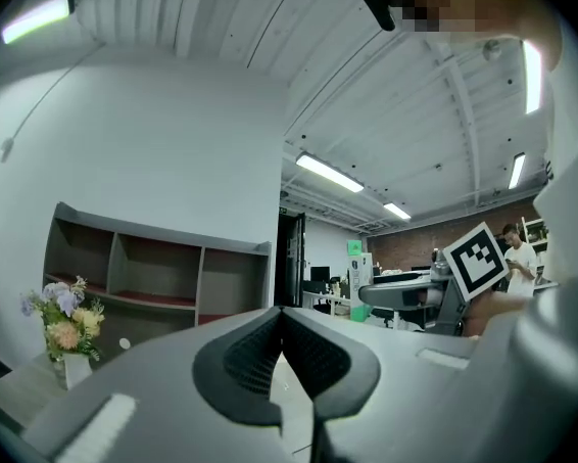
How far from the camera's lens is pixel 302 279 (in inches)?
126.90

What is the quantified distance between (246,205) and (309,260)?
10.892 ft

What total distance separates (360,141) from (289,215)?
88.82 inches

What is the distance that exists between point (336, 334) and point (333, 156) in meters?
2.488

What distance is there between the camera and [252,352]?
71 millimetres

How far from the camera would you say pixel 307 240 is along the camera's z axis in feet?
12.939

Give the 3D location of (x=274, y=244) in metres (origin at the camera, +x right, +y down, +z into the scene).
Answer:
(-0.073, 0.066, 0.761)

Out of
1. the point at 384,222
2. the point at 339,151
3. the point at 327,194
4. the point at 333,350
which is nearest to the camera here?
the point at 333,350

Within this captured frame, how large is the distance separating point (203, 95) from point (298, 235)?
3.074 meters

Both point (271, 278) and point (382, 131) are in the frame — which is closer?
point (271, 278)

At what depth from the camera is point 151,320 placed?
408 millimetres

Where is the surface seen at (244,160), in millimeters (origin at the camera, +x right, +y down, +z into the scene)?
(-235, -380, 766)

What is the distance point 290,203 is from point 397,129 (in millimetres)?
2597

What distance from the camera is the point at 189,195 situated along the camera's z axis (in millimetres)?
588

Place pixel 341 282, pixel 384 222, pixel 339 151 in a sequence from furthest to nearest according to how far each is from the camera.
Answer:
pixel 384 222, pixel 341 282, pixel 339 151

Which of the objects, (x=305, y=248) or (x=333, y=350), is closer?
(x=333, y=350)

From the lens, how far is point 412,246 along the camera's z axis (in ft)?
12.611

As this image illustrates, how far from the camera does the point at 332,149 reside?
202.6 centimetres

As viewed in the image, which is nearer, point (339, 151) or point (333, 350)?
point (333, 350)

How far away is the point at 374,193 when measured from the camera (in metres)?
2.970

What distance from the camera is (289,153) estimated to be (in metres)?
1.978

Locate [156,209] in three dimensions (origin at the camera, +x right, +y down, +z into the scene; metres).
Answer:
(-0.539, -0.093, 0.506)

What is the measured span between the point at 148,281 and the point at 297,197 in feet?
10.616
